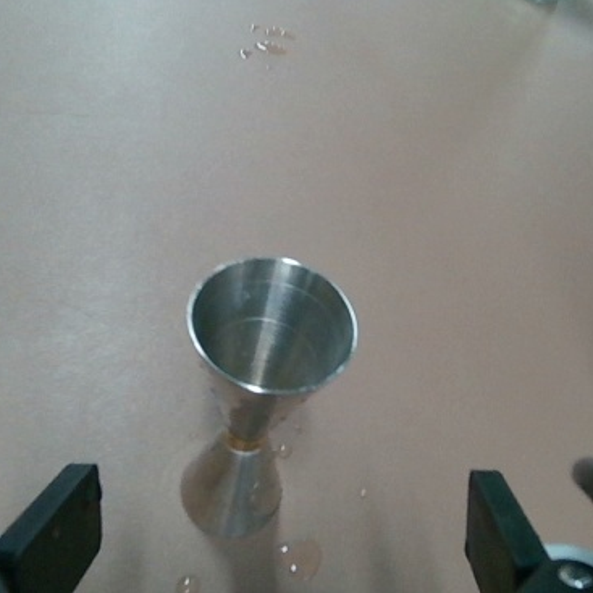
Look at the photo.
- At what distance from the camera does the small silvery metal cup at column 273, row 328 appear? I need it in m. No need to be exact.
- About 0.20 meters.
- What translation, sideways and vertical only, points the jaws at the small silvery metal cup? I need it in m. No need to be exact.
- Left: 0.01 meters, up: 0.04 meters.
